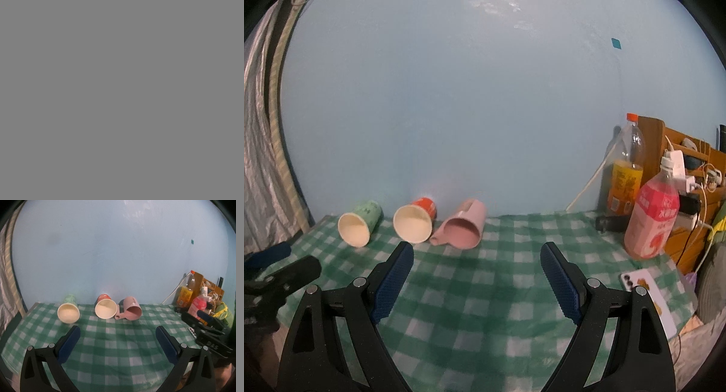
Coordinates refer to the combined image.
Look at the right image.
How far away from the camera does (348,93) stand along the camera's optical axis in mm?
346

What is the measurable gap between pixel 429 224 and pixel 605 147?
1.510 feet

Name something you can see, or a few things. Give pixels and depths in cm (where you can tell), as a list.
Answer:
- phone (664, 312)
- wooden shelf (653, 138)
- curtain (261, 151)
- orange drink bottle (626, 172): 31.7 cm
- pink drink bottle (652, 217)

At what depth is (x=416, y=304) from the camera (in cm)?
23.4

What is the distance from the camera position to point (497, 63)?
12.44 inches

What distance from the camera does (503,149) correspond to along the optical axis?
0.398m

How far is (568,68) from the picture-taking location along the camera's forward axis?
0.305 m

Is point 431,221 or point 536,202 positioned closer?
point 431,221

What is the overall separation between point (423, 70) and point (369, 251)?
0.412m

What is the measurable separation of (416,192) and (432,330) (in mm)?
331

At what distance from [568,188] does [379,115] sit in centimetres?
49.6

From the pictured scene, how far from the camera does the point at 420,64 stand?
1.054 ft

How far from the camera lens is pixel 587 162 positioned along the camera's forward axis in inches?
15.45

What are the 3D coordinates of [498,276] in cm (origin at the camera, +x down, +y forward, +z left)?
(13.3, 28.5, -3.4)

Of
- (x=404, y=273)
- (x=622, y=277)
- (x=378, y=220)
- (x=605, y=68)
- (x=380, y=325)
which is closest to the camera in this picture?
(x=404, y=273)

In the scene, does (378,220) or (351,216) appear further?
(378,220)

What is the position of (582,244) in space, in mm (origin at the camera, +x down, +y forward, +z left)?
(100, 329, -216)

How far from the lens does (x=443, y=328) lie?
19.7 centimetres
